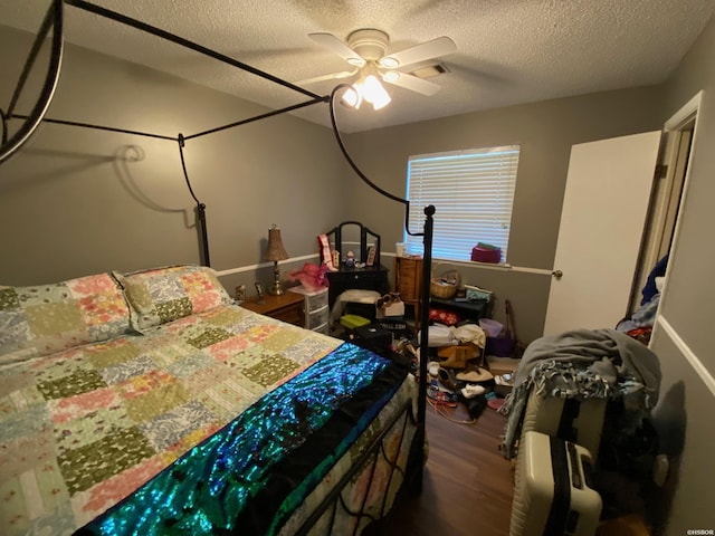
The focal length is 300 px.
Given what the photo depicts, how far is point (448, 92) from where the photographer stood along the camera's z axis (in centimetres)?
242

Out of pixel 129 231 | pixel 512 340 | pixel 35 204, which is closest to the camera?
pixel 35 204

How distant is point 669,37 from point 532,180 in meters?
1.24

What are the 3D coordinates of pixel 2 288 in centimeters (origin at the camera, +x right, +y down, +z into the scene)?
(-179, 10, 149)

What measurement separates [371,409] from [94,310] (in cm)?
164

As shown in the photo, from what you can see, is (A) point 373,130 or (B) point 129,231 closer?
(B) point 129,231

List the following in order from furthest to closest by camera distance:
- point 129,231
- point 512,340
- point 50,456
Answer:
1. point 512,340
2. point 129,231
3. point 50,456

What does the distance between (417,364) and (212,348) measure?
69.4 inches

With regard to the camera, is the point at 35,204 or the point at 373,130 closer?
the point at 35,204

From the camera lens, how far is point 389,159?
11.5 feet

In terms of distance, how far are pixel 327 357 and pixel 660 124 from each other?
9.52ft

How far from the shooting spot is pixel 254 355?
1.57 m

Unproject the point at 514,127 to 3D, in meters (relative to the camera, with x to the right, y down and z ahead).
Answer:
(1.47, -1.31, 2.76)

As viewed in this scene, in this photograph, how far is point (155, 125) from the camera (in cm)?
216

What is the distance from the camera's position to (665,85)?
7.00ft

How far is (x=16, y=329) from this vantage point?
141cm

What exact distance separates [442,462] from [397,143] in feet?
10.2

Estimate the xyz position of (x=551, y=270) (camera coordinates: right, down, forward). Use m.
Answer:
(1.82, 0.03, 2.77)

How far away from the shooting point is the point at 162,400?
47.6 inches

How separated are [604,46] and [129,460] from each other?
295 cm

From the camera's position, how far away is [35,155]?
1.70 meters

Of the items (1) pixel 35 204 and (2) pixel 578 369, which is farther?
(1) pixel 35 204

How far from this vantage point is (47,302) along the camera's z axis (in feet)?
5.09
